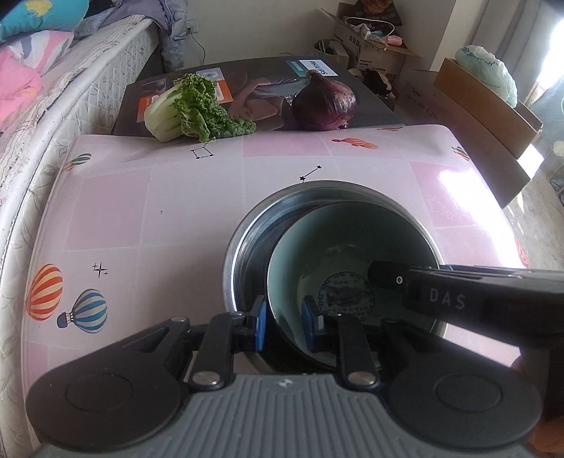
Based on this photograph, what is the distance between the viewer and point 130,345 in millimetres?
69

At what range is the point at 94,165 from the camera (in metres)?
0.28

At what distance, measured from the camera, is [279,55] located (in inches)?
52.02

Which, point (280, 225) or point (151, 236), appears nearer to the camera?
point (280, 225)

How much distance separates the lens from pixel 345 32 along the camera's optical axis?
109.8cm

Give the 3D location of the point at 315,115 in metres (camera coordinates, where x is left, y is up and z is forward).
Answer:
(-0.046, 0.188, 0.361)

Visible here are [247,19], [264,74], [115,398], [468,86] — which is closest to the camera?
[115,398]

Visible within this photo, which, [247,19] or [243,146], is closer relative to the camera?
[243,146]

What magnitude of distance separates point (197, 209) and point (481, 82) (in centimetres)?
86.7

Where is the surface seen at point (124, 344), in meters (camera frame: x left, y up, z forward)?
(0.051, -0.033, 0.068)

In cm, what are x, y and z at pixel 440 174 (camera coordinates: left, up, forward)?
(-21.5, 9.1, 30.8)

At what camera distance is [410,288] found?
118 millimetres

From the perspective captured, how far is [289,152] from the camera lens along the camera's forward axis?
0.29 metres

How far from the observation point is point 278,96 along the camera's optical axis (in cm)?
45.3

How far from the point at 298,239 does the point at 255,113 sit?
1.114ft

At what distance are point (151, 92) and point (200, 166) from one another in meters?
0.35

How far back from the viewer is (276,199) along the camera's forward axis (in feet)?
0.65

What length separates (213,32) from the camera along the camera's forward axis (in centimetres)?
111.9

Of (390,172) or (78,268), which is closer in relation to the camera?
(78,268)

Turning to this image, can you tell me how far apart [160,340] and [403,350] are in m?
0.08

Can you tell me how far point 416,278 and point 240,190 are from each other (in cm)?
19.4

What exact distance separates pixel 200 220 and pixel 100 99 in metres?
0.63

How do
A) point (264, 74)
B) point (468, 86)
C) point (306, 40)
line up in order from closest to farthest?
point (264, 74)
point (468, 86)
point (306, 40)
